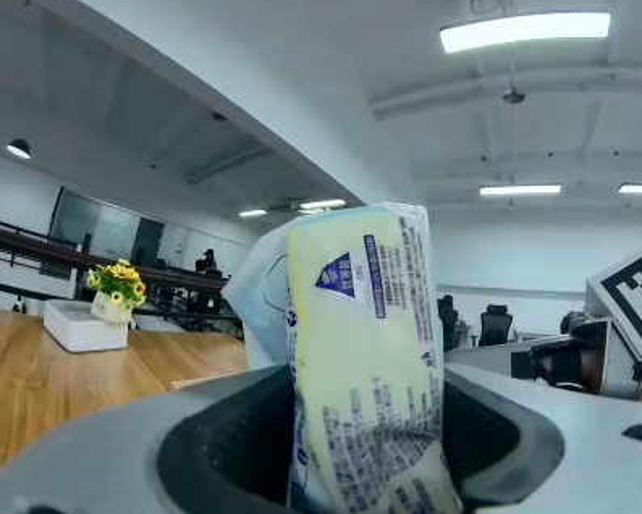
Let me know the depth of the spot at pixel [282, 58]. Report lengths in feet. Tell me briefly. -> Around 5.7 ft.
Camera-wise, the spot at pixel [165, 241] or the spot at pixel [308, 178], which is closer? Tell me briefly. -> The spot at pixel [308, 178] is in front.
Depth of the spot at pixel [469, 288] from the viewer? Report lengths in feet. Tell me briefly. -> Its depth is about 13.9 ft.
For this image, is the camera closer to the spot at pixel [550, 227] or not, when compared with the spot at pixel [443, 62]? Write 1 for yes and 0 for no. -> 0
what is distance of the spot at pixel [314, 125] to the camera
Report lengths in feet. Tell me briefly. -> About 6.9 ft.
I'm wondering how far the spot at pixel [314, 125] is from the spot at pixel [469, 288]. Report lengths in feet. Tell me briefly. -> 13.4 ft or so.
